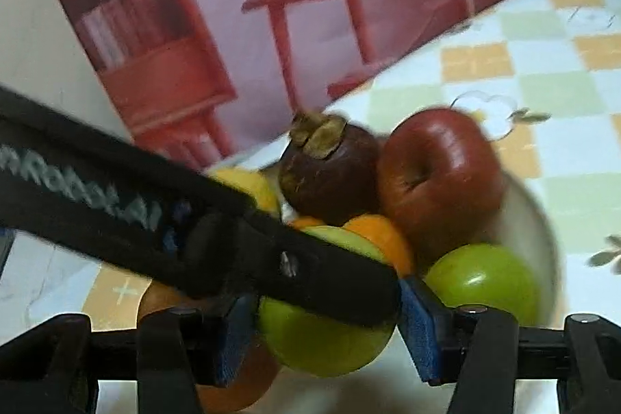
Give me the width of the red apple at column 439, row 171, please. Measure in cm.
5.3 cm
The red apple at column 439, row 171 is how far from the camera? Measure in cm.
20.7 cm
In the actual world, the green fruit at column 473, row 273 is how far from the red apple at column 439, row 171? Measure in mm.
48 mm
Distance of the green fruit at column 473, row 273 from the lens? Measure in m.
0.177 m
